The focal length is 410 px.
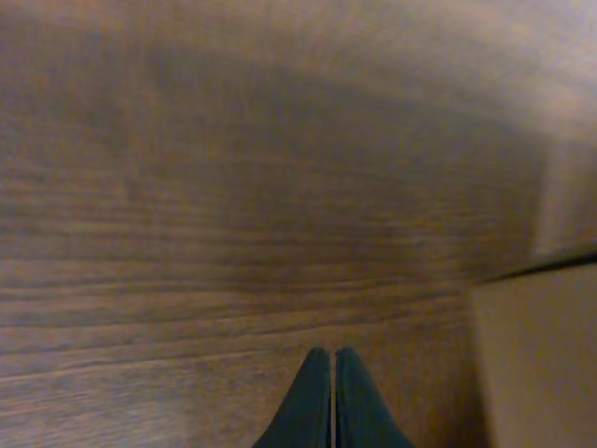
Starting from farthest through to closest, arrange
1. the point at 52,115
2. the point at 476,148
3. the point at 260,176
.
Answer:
the point at 476,148 > the point at 260,176 > the point at 52,115

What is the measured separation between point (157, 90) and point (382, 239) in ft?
0.345

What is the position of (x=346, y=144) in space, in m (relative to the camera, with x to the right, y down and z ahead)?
(0.021, -0.033, 0.170)

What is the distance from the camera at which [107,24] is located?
133mm

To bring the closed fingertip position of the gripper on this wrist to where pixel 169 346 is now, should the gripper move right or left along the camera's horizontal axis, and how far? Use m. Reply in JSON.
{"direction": "left", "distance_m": 0.051}

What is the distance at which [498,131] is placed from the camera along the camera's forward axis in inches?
8.37

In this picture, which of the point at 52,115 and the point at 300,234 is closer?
the point at 52,115

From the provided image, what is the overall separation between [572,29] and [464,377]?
0.235 metres

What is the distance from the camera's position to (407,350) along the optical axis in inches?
7.11

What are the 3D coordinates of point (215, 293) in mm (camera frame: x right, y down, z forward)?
(-29, 24, 145)

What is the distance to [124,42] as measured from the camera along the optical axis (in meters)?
0.135

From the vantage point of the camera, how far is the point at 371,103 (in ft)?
0.578

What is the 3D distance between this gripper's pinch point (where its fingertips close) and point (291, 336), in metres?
0.063

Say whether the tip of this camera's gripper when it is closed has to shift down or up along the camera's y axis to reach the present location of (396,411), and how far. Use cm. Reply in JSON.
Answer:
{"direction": "down", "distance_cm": 5.0}

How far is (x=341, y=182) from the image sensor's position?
0.168m

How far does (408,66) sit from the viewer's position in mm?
186

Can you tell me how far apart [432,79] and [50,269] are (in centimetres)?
17.5

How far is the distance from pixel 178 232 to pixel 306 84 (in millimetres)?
77

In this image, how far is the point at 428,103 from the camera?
0.627 feet

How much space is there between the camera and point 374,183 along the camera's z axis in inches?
6.91

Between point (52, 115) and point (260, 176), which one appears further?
point (260, 176)

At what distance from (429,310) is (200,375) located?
0.106 m

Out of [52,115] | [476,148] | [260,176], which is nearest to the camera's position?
[52,115]

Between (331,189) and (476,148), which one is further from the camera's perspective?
(476,148)

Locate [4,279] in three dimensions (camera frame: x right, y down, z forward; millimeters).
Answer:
(-81, 15, 120)

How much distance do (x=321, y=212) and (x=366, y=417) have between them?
0.108m

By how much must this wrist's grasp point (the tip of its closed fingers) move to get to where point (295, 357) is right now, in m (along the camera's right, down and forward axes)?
(-0.009, 0.018, 0.062)
